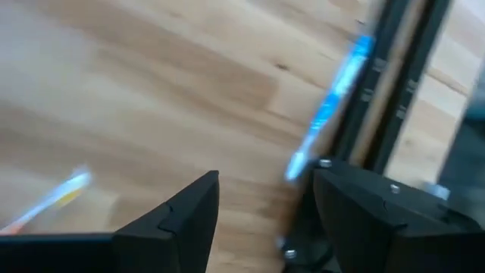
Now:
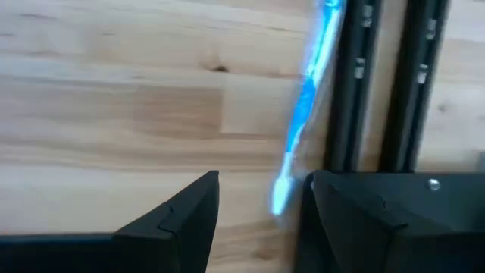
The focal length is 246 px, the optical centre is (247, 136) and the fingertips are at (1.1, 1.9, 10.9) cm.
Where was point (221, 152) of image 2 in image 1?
[262, 122]
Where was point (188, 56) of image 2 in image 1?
[263, 51]
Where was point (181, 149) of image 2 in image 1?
[237, 111]
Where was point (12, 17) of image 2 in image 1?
out of view
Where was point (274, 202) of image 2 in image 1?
[288, 171]
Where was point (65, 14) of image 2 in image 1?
out of view
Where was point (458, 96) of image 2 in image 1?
[419, 138]
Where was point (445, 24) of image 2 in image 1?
[419, 87]
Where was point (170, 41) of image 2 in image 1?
[256, 38]
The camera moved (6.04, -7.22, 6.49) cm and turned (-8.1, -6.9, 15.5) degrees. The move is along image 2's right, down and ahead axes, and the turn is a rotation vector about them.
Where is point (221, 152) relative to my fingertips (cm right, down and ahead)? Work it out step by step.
Same point in image 1: (262, 122)
Lens distortion: small
With the camera's turn undone = (262, 122) rotated by (8.1, 6.9, -15.5) degrees = (283, 79)
Disparity in y = 79 - 152 = -73 px
Pixels from centre = 79 - 136 = -57 px
Depth = (focal length * move down - pixels from centre * move ahead) / disparity = (246 * (-7.22) - (-57) * 6.49) / (-73) = (-1776.12 - (-369.93)) / (-73) = -1406.19 / (-73) = 19.3 cm
Right of the camera = (x - centre x) * depth / focal length = (221 - 247) * 19.3 / 246 = -2.0 cm
Down from the camera = (y - centre y) * depth / focal length = (152 - 136) * 19.3 / 246 = 1.3 cm
Offset = (right, down, depth) - fingertips = (-2.0, 1.3, 19.3) - (1.1, 1.9, 10.9) = (-3.1, -0.6, 8.4) cm
Between the fingers? no
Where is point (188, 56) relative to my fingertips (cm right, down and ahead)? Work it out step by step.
Same point in image 1: (263, 51)
Lens distortion: small
With the camera's turn undone = (263, 51) rotated by (8.1, 6.9, -15.5) degrees = (265, 4)
Disparity in x = 265 - 188 = 77 px
Pixels from centre = 265 - 247 = 18 px
Depth = (focal length * move right - pixels from centre * move ahead) / disparity = (246 * 6.04 - 18 * 6.49) / 77 = (1485.84 - 116.82) / 77 = 1369.02 / 77 = 17.8 cm
Right of the camera = (x - centre x) * depth / focal length = (188 - 247) * 17.8 / 246 = -4.3 cm
Down from the camera = (y - centre y) * depth / focal length = (56 - 136) * 17.8 / 246 = -5.8 cm
Offset = (right, down, depth) - fingertips = (-4.3, -5.8, 17.8) - (1.1, 1.9, 10.9) = (-5.4, -7.7, 6.9) cm
Between the fingers? no
